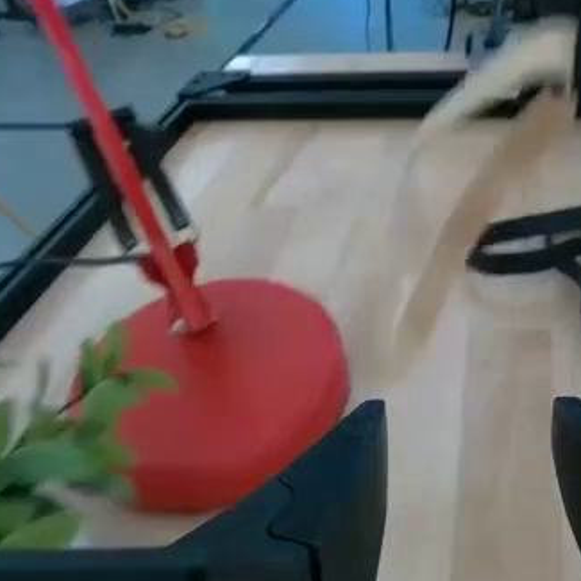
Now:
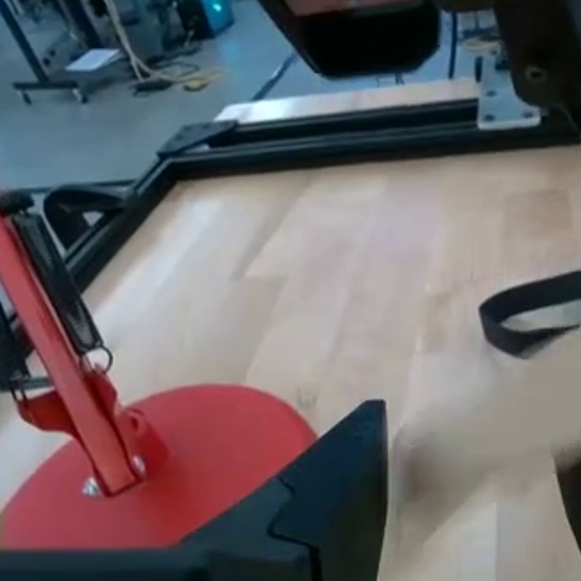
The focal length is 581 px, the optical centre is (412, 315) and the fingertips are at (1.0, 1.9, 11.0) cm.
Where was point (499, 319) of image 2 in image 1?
[475, 247]
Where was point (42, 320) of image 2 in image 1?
[142, 204]
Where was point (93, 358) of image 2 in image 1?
[184, 234]
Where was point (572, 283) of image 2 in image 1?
[535, 223]
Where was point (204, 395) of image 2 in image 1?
[245, 286]
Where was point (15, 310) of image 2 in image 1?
[123, 195]
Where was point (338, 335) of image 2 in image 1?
[344, 253]
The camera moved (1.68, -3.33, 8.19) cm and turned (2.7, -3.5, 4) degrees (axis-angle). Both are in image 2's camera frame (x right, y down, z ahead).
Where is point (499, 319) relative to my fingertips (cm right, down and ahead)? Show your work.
In image 1: (475, 247)
Lens distortion: small
With the camera's turn undone = (475, 247) rotated by (-2.7, 3.5, -4) degrees = (507, 269)
Disparity in y = 269 - 319 = -50 px
Pixels from centre = 269 - 315 = -46 px
Depth = (focal length * move down - pixels from centre * move ahead) / disparity = (581 * (-3.33) - (-46) * 8.19) / (-50) = (-1934.73 - (-376.74)) / (-50) = -1557.99 / (-50) = 31.2 cm
Right of the camera = (x - centre x) * depth / focal length = (499 - 412) * 31.2 / 581 = 4.7 cm
Down from the camera = (y - centre y) * depth / focal length = (319 - 315) * 31.2 / 581 = 0.2 cm
From the fingertips = (right, down, depth) - fingertips = (4.7, 0.2, 31.2) - (1.0, 1.9, 11.0) = (3.7, -1.7, 20.2) cm
Would closing now pinch that exact spot? no
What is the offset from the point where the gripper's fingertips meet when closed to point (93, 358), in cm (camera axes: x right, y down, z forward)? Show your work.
In image 1: (184, 234)
Lens distortion: small
With the camera's turn undone = (184, 234) rotated by (-2.7, 3.5, -4) degrees = (221, 278)
Disparity in x = 221 - 93 = 128 px
Pixels from centre = 221 - 412 = -191 px
Depth = (focal length * move right - pixels from centre * move ahead) / disparity = (581 * 1.68 - (-191) * 8.19) / 128 = (976.08 - (-1564.29)) / 128 = 2540.37 / 128 = 19.8 cm
Right of the camera = (x - centre x) * depth / focal length = (93 - 412) * 19.8 / 581 = -10.9 cm
Down from the camera = (y - centre y) * depth / focal length = (358 - 315) * 19.8 / 581 = 1.5 cm
From the fingertips = (right, down, depth) - fingertips = (-10.9, 1.5, 19.8) - (1.0, 1.9, 11.0) = (-11.9, -0.4, 8.8) cm
Would closing now pinch that exact spot? no
